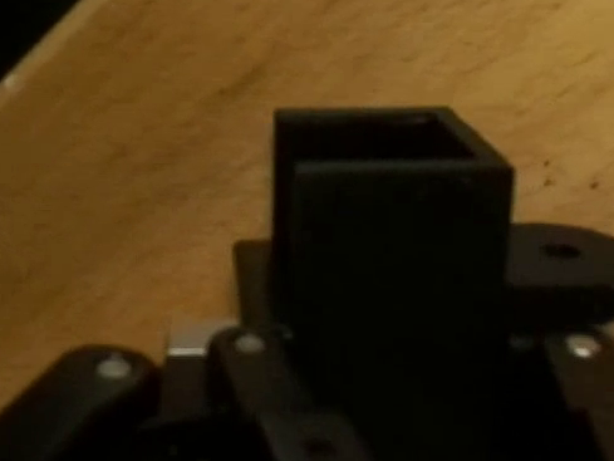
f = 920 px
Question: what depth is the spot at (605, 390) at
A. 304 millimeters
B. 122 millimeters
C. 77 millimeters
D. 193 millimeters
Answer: B. 122 millimeters

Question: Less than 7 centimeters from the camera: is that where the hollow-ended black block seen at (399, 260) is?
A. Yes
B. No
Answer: B. No

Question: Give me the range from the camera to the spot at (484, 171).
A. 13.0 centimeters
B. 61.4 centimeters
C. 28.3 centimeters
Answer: A. 13.0 centimeters

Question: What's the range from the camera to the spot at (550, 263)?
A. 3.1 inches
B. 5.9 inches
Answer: B. 5.9 inches

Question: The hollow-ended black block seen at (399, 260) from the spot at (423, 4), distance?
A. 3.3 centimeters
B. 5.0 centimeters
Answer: B. 5.0 centimeters

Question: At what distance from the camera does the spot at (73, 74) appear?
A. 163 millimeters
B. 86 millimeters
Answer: A. 163 millimeters

